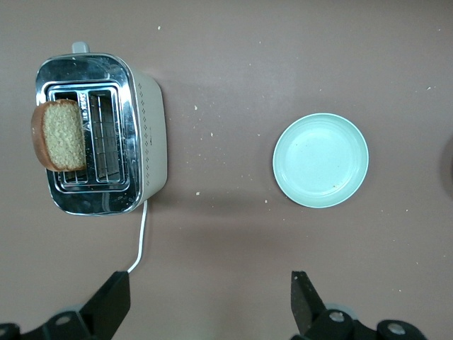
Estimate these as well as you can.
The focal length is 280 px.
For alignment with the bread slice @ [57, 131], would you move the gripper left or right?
left
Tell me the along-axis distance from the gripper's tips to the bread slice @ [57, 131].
about 23.2 centimeters
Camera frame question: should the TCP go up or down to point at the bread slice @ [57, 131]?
up
